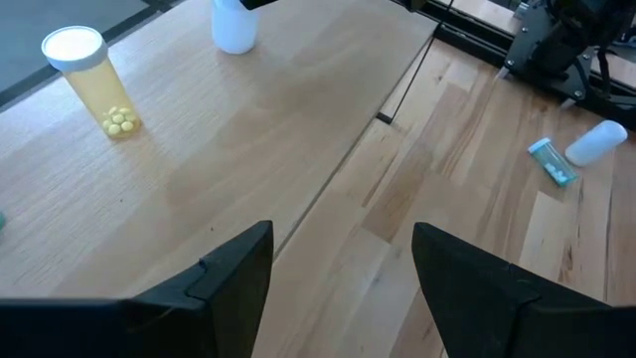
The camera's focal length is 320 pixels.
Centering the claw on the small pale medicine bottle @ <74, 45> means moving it 130mm to the left and 65mm up.
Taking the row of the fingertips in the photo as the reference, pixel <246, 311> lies below it.
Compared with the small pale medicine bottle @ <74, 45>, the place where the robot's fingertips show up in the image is lower.
